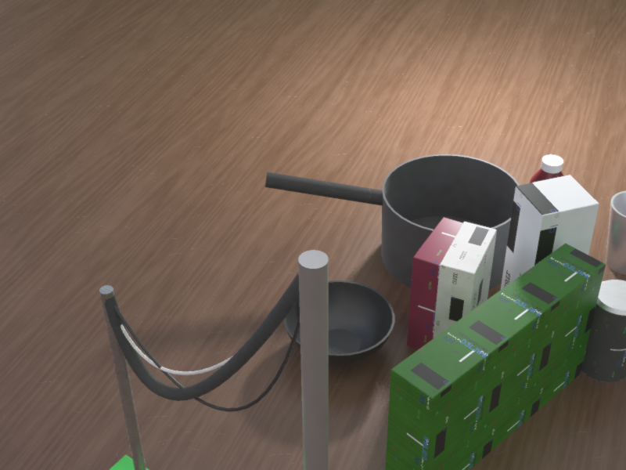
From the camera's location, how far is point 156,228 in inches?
56.87

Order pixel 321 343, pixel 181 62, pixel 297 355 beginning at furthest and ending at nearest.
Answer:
pixel 181 62
pixel 297 355
pixel 321 343

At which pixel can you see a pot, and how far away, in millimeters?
(426, 204), 1439 millimeters

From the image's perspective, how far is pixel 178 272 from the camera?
1.357 meters

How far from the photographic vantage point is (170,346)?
4.042ft

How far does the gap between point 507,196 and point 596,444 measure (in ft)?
1.349

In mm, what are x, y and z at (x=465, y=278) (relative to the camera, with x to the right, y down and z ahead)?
(179, 51, 1079)

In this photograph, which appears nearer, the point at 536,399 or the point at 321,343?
the point at 321,343

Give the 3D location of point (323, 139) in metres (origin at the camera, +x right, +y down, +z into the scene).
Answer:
(0.019, -0.171, 1.653)

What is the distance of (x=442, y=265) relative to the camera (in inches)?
42.64

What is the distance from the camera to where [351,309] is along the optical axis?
1.258 metres

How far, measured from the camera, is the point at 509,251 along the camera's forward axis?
1.174 meters

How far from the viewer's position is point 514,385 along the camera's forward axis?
41.11 inches

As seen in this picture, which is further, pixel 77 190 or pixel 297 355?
pixel 77 190

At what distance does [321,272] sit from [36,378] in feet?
2.195

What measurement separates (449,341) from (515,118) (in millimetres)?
836

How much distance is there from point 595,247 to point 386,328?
394 millimetres

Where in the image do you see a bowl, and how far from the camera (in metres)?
(351, 322), 1.255 metres

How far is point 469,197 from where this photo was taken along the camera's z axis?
4.672ft
